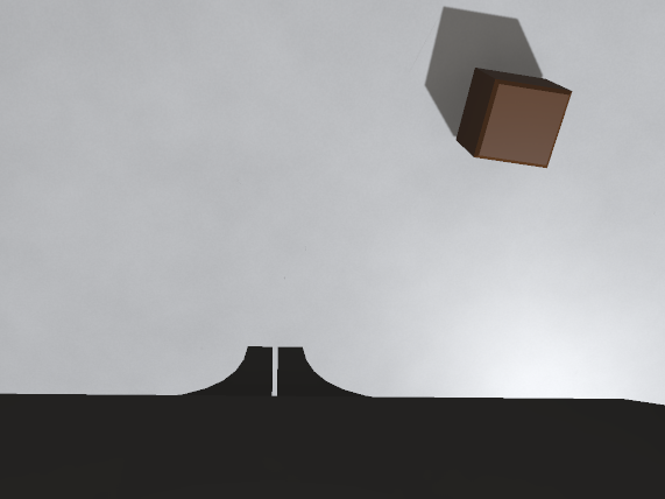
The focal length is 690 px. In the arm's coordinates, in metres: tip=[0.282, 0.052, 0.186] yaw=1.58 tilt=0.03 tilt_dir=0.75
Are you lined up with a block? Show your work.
Block: pixel (513, 118)
Going straight down, the gripper lands at: (269, 174)
Offset right in the picture ≈ 0.081 m
Offset up in the picture ≈ 0.028 m
Picture right, in the arm's axes = (cos(yaw), sin(yaw)) = (cos(1.58), sin(1.58)) = (-0.009, 1.000)
Picture up, in the arm's axes = (-sin(yaw), cos(yaw)) = (-1.000, -0.009)
Move = offset right × picture right + offset up × picture up = 0.081 × (-0.009, 1.000) + 0.028 × (-1.000, -0.009) = (-0.029, 0.081) m
New position = tip + move = (0.282, 0.052) + (-0.029, 0.081) = (0.253, 0.133) m
Length of the move = √((-0.029)² + 0.081²) = 0.086 m
Lined up (within 0.02 m)? 0.086 ≥ 0.02, so no
